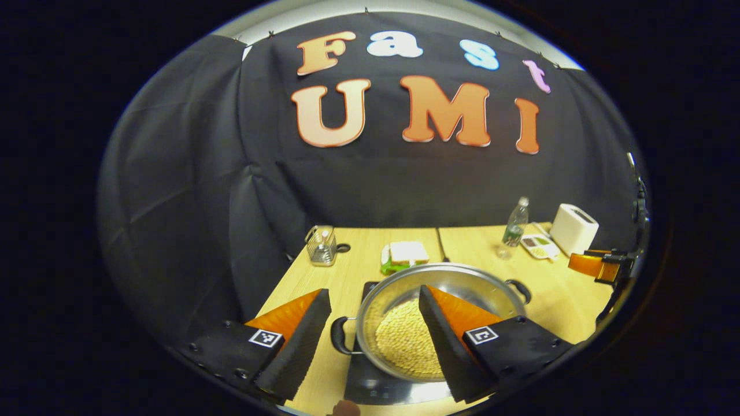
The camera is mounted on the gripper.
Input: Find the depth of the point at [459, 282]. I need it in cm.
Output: Roughly 32.8 cm
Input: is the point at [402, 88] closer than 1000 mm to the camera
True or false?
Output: True
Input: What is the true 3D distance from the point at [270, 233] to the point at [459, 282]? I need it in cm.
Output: Roughly 82.6 cm
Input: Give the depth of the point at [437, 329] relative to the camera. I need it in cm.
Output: Roughly 8.3 cm
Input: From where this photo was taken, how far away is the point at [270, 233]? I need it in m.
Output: Roughly 0.807 m
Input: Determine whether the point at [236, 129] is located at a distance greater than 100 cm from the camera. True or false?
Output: False
